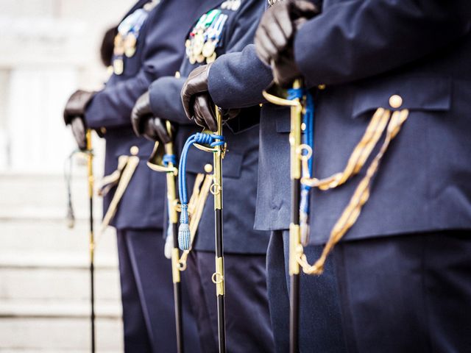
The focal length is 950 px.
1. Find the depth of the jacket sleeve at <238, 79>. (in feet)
approximately 6.2ft
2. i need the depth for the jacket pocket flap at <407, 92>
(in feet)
approximately 5.2ft
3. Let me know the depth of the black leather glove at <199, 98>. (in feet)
approximately 6.6ft
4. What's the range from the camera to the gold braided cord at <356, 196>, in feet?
approximately 5.2ft
